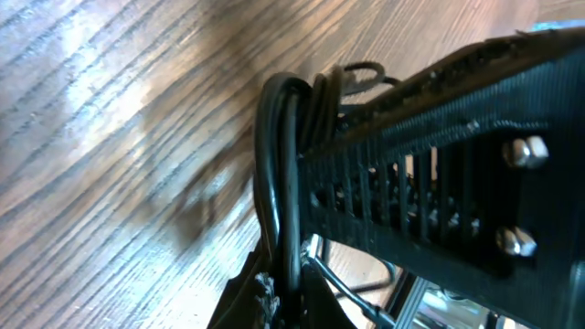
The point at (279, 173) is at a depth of nine centimetres.
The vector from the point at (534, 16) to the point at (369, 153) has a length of seventy-nine centimetres.
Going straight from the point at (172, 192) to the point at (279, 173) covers eight centimetres.
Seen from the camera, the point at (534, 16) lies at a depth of sixty-two centimetres.
